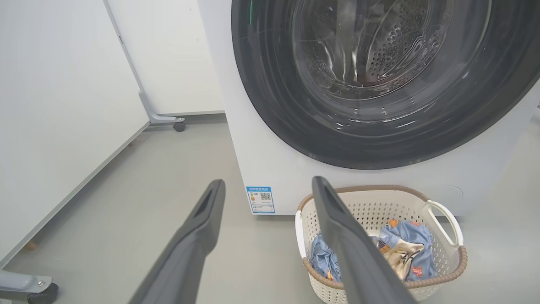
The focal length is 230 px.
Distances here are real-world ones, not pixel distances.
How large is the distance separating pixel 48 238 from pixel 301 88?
0.896m

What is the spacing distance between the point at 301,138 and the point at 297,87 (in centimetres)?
9.7

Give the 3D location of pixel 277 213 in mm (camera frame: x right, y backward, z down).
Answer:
(20, -630, 167)

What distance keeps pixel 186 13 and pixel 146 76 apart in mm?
376

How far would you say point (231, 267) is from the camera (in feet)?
1.827

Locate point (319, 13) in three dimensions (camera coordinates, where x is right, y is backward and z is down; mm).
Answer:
(81, -367, -229)

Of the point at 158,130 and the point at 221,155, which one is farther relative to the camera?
the point at 158,130

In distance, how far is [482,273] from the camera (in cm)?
47.6

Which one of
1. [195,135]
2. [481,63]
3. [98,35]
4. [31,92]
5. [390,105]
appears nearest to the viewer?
[481,63]

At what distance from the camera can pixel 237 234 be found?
62.9 centimetres

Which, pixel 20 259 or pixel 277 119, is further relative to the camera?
pixel 20 259

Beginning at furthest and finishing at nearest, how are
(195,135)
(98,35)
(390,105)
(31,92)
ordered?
(195,135)
(98,35)
(31,92)
(390,105)

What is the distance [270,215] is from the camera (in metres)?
0.668

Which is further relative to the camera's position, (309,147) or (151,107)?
(151,107)

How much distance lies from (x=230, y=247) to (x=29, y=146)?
0.642m

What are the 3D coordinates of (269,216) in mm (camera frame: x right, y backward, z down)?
(-1, -666, 186)

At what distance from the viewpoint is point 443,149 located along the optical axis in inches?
16.34

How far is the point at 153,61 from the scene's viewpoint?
1022 mm

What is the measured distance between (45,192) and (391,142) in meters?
0.941

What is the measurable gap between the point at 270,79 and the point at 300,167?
22.1 centimetres

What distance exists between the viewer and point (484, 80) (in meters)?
0.349

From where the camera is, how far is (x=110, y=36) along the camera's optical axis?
0.895 m

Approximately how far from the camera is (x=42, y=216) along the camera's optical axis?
637 millimetres
